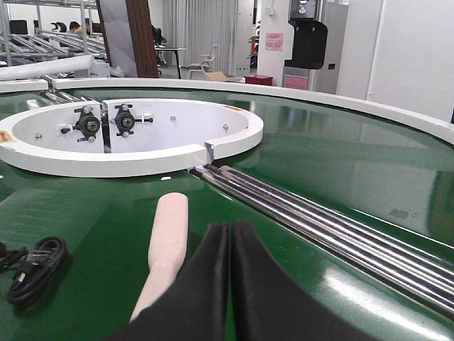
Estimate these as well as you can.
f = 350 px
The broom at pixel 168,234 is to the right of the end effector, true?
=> No.
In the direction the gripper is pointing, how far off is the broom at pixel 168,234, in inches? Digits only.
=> 8.1
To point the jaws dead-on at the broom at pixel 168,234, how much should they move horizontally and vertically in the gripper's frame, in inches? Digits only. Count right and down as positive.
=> (-2.3, 5.2)
